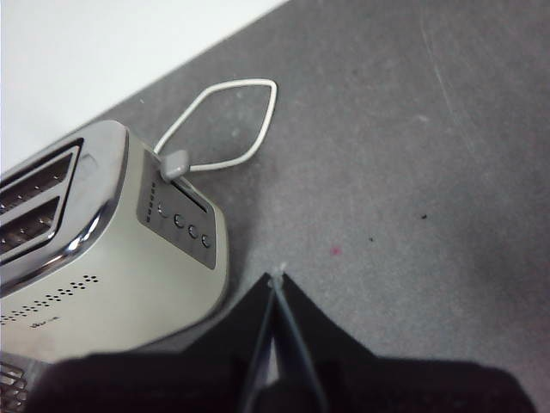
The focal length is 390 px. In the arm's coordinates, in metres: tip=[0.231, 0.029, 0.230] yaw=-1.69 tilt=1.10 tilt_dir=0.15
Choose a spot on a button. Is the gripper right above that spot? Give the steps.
Button: at (179, 221)
Spot straight below the gripper: (417, 403)
Error right in the picture ~ -0.159 m
Error up in the picture ~ 0.144 m
Picture right, in the arm's axes = (cos(yaw), sin(yaw)) = (cos(-1.69), sin(-1.69)) = (-0.119, -0.993)
Picture up, in the arm's axes = (-sin(yaw), cos(yaw)) = (0.993, -0.119)
Move = error right * picture right + error up * picture up = -0.159 * (-0.119, -0.993) + 0.144 * (0.993, -0.119) = (0.162, 0.141) m
New position = tip + move = (0.231, 0.029) + (0.162, 0.141) = (0.393, 0.170) m
Distance to move = sqrt(0.162**2 + 0.141**2) = 0.215 m
Lined up (within 0.02 m)? 0.215 >= 0.02, so no
